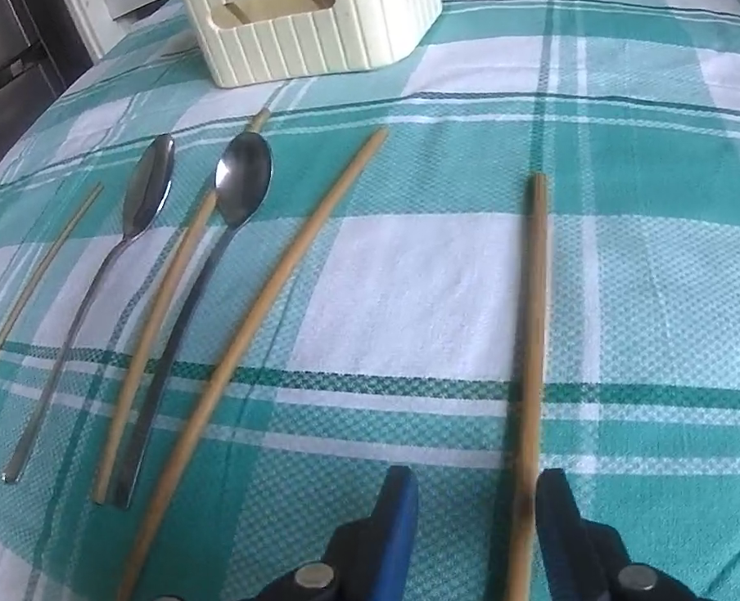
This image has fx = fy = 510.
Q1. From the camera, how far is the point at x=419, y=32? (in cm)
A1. 31.1 cm.

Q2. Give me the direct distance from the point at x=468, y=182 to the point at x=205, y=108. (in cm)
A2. Around 22.7 cm.

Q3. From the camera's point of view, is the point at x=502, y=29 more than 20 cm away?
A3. yes

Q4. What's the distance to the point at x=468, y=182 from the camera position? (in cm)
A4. The point at x=468, y=182 sits about 21.0 cm away.

